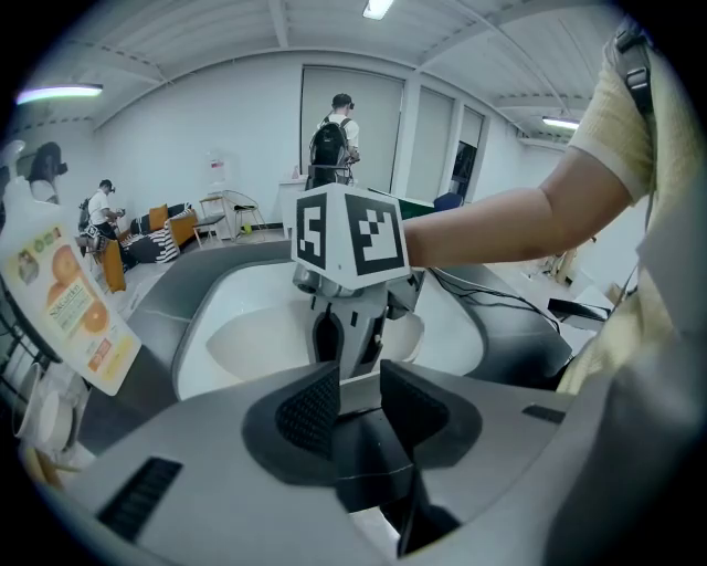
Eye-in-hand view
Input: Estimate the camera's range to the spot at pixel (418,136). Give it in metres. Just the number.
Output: 2.20
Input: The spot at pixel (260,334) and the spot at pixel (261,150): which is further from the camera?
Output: spot at pixel (261,150)
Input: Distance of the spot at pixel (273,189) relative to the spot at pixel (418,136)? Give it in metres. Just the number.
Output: 2.53
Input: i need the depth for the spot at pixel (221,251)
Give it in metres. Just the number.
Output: 0.36
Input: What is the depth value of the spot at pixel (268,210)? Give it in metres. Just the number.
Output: 2.36
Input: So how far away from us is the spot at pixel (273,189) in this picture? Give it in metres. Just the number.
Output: 2.21
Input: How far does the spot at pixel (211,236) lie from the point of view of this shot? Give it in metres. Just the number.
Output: 2.15
